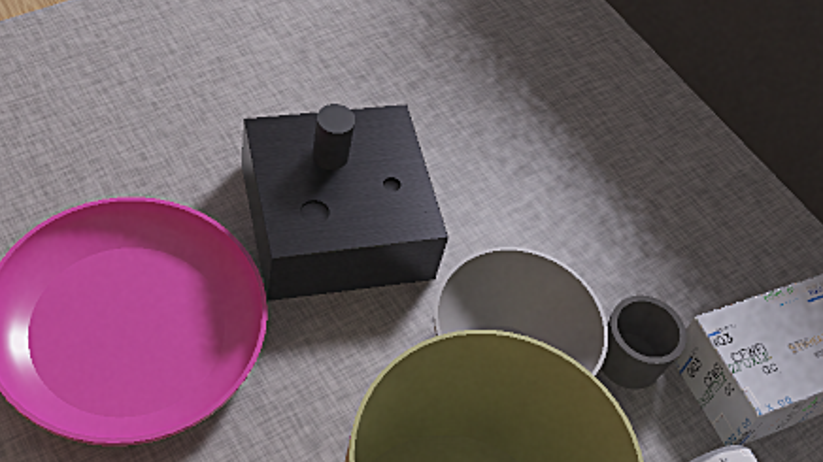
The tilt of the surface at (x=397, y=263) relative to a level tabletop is 90°.
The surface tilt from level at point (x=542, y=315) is 42°.
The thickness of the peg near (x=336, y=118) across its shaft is 0.027 metres.
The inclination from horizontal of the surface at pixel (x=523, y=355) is 90°.
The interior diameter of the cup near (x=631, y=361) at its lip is 0.045 metres.
